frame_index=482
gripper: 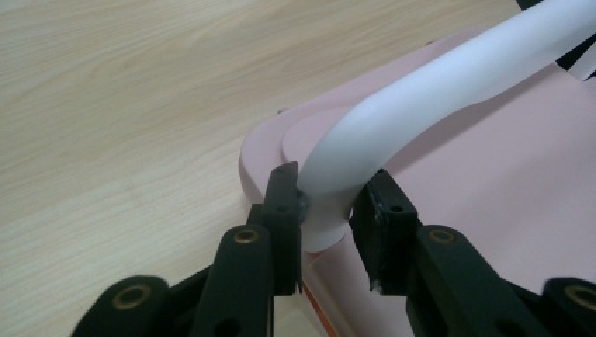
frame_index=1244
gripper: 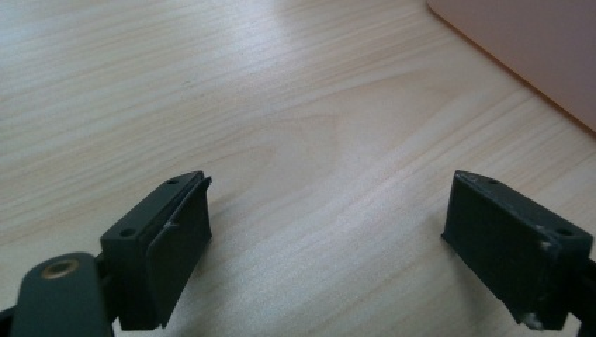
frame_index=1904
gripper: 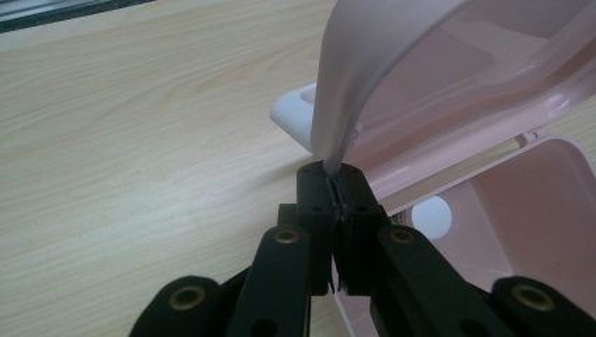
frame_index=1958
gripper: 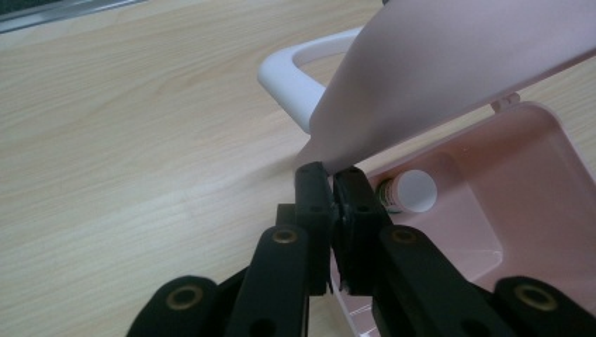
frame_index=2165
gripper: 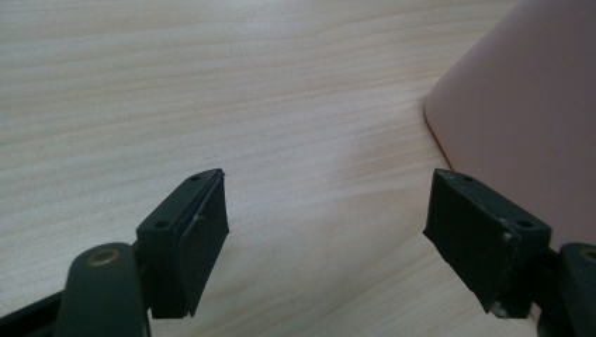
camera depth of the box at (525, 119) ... 0.125 metres.
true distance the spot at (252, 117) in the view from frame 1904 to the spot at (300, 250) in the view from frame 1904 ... 0.275 metres.
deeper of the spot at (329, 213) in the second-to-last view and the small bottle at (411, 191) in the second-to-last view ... The small bottle at (411, 191) in the second-to-last view.
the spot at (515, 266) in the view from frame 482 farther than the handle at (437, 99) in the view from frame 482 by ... 0.057 metres.
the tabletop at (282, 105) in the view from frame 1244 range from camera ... 0.130 metres.
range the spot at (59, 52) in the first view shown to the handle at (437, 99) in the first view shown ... 0.367 metres.
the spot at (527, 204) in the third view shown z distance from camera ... 0.291 metres.
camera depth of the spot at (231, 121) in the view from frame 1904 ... 0.324 metres.
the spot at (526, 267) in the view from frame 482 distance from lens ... 0.134 metres.
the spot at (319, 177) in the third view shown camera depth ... 0.103 metres.
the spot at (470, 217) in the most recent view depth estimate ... 0.079 metres.
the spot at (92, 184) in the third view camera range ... 0.296 metres.
